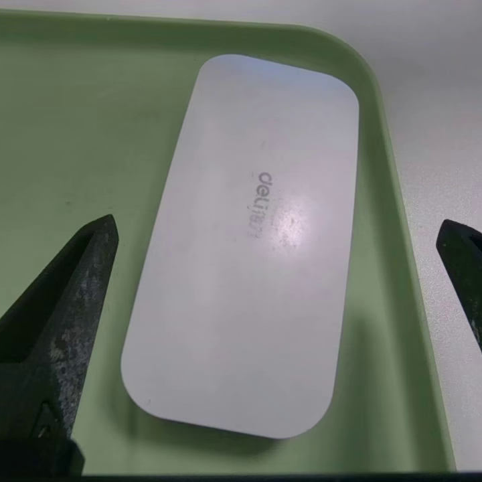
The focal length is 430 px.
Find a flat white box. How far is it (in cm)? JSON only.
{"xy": [247, 248], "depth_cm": 12.9}
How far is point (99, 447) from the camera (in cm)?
13.4
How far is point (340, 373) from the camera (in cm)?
15.0
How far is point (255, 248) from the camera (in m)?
0.13
